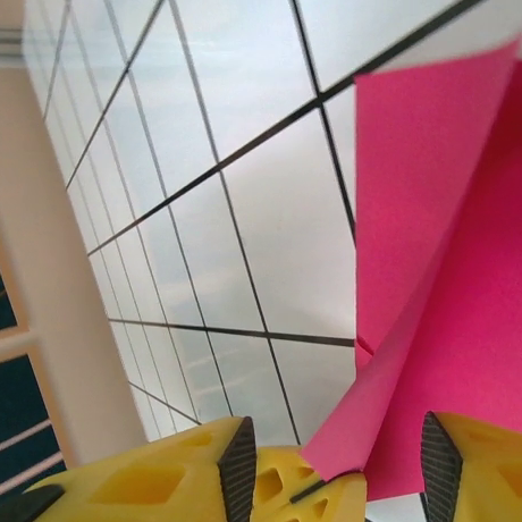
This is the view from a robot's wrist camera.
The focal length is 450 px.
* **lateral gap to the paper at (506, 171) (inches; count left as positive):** -1.8
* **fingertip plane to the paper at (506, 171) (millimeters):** 52
